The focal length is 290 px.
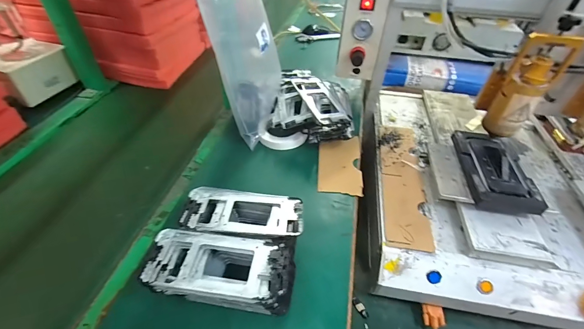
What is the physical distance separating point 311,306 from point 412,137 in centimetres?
46.7

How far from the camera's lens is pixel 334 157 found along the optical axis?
58.8 centimetres

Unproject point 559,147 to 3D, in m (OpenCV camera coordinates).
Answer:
(0.612, -0.038, 0.655)

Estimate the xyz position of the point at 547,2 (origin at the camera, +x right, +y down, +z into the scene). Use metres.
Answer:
(0.464, -0.294, 0.519)

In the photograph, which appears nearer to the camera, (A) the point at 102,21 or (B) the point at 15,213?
(B) the point at 15,213

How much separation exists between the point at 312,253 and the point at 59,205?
47.3 centimetres

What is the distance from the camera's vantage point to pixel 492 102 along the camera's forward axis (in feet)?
1.833

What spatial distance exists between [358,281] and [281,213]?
0.258m

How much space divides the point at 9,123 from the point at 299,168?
630mm

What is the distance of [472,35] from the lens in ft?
4.122

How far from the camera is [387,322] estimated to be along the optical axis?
0.507 metres

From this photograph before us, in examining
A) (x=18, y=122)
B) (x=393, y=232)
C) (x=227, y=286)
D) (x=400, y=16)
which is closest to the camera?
(x=227, y=286)

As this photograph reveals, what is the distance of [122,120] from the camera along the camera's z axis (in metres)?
0.714

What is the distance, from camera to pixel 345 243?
45.0 cm

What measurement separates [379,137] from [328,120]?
0.639ft

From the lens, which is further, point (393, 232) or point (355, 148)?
point (355, 148)

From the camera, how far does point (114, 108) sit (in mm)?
752

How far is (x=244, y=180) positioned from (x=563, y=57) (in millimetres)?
593

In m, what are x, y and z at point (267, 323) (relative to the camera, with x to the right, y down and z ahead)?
(-0.032, 0.205, 0.370)

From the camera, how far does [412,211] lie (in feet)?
1.739

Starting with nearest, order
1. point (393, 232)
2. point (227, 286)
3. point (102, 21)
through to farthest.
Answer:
point (227, 286)
point (393, 232)
point (102, 21)

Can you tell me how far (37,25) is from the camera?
72.7 cm

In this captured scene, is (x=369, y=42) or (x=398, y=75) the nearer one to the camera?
(x=369, y=42)
